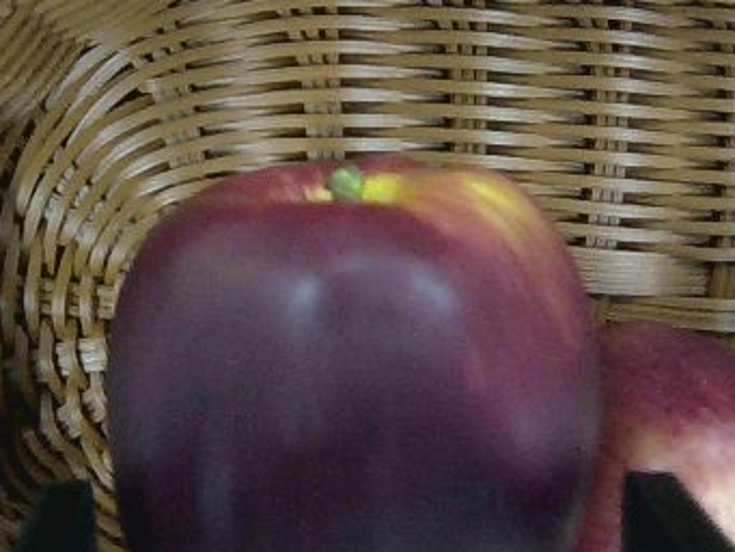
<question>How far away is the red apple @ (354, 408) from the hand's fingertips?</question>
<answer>Approximately 20mm</answer>
